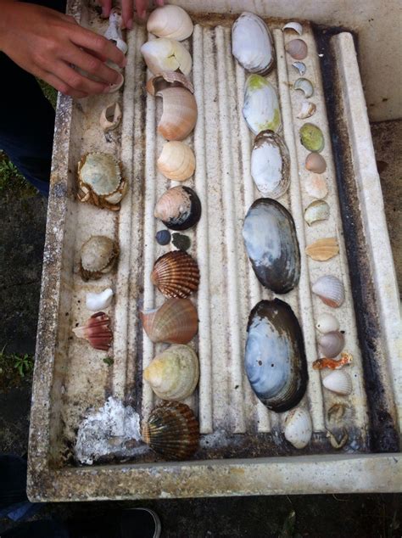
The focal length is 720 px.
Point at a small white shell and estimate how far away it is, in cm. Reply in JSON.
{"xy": [298, 428], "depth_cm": 83.4}
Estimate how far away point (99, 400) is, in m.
0.848
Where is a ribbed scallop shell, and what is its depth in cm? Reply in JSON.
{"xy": [172, 431], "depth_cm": 80.8}
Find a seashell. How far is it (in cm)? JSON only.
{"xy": [276, 355], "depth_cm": 85.1}
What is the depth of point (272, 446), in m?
0.838
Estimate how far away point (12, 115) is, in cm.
101.9
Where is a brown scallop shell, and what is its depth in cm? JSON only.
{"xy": [175, 274], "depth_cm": 87.0}
